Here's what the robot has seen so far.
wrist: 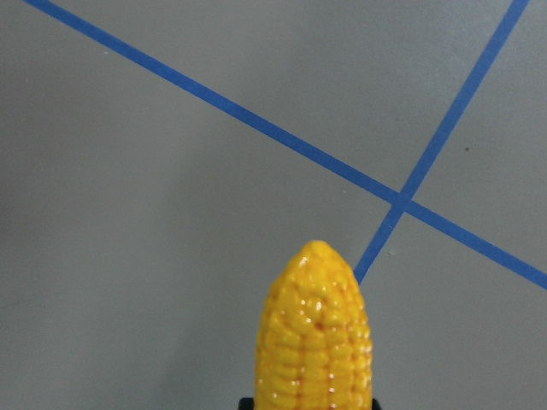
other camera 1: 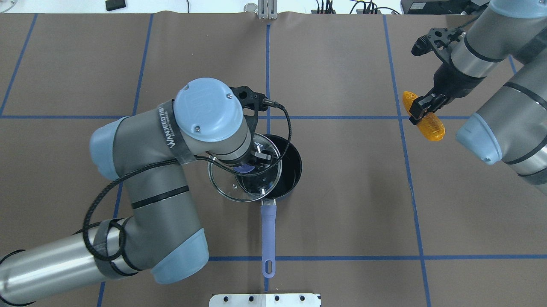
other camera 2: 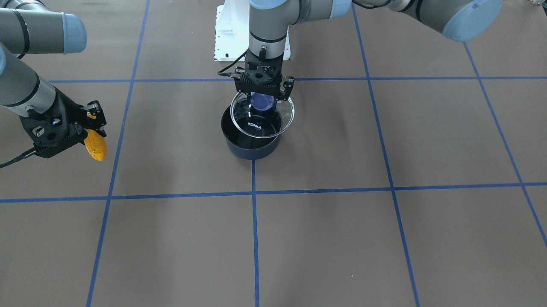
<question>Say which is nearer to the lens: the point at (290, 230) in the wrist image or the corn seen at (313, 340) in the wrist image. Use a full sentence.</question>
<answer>Between the point at (290, 230) in the wrist image and the corn seen at (313, 340) in the wrist image, the one closer to the camera is the corn seen at (313, 340) in the wrist image.</answer>
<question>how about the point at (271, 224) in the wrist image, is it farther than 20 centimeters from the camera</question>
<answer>Yes.</answer>
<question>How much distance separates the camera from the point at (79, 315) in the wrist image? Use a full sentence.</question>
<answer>The point at (79, 315) in the wrist image is at a depth of 33.8 centimeters.</answer>
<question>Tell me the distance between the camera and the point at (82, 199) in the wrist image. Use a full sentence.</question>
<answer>The estimated depth of the point at (82, 199) in the wrist image from the camera is 33.0 centimeters.</answer>
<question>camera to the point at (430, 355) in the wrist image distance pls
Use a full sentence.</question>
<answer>From the look of it, the point at (430, 355) in the wrist image is 30.8 centimeters from the camera.</answer>
